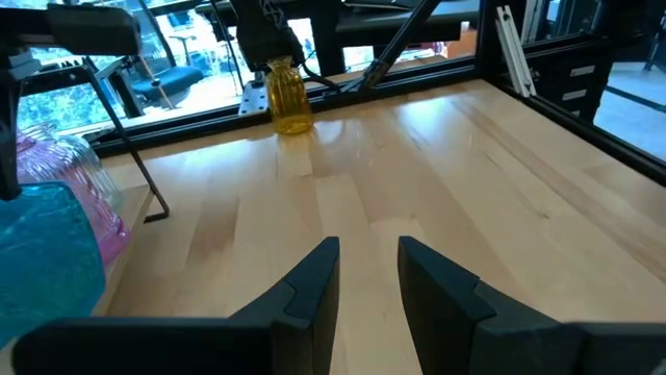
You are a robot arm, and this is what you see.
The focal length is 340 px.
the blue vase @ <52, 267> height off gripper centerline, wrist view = 6.8 cm down.
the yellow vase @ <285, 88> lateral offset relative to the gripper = 8.5 cm to the left.
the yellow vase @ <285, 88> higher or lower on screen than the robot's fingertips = Higher.
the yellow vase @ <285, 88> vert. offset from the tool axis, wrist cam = 2.9 cm up.
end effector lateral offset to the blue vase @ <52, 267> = 19.9 cm to the left.
